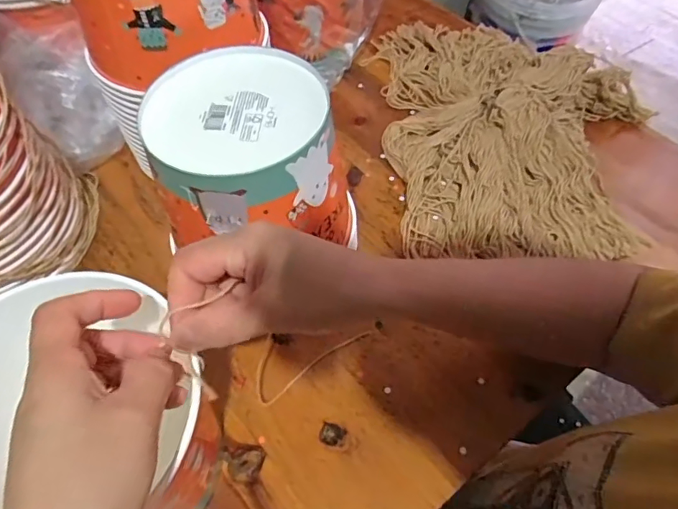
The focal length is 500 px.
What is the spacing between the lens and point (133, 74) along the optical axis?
414 millimetres

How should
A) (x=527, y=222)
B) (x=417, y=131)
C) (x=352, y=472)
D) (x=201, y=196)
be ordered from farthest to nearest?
1. (x=417, y=131)
2. (x=527, y=222)
3. (x=352, y=472)
4. (x=201, y=196)

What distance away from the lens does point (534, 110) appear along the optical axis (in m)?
0.508

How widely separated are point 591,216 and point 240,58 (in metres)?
0.336

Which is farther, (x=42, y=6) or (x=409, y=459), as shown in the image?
(x=42, y=6)

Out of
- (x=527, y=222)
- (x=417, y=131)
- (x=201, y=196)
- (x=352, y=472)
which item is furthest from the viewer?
(x=417, y=131)

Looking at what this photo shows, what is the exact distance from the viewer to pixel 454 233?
0.471 meters

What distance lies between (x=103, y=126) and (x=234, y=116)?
10.10 inches

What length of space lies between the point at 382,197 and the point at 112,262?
0.270m

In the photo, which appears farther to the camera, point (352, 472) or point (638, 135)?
point (638, 135)

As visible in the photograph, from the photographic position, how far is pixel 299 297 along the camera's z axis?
0.264 meters

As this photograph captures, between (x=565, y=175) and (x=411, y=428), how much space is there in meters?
0.279

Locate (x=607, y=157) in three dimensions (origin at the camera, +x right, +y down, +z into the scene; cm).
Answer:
(28.7, -10.3, 53.7)

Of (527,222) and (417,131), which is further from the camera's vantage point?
(417,131)

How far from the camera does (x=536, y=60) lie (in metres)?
0.555

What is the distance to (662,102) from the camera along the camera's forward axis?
5.238 feet

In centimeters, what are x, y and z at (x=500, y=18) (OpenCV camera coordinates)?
(41.7, -60.7, 129.2)

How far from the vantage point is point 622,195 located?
1.629 feet

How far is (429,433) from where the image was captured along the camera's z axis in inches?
15.18

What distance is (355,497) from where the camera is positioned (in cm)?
36.1

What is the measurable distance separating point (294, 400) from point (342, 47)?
408 mm

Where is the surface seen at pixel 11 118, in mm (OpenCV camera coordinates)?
(-256, -106, 393)

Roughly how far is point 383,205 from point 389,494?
264 mm
